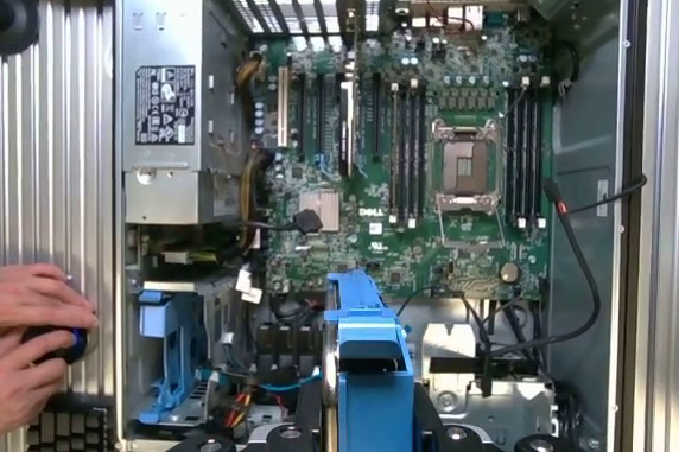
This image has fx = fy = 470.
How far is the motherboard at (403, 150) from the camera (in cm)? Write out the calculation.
True size ≈ 29.2 cm
Edges: (403, 30), (403, 297)
Apparent size = 297 - 30 = 267 px
Distance = focal length · true size / apparent size = 470 · 29.2 / 267 = 51.4 cm
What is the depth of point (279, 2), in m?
0.437
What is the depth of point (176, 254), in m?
0.447
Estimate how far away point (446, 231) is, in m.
0.511
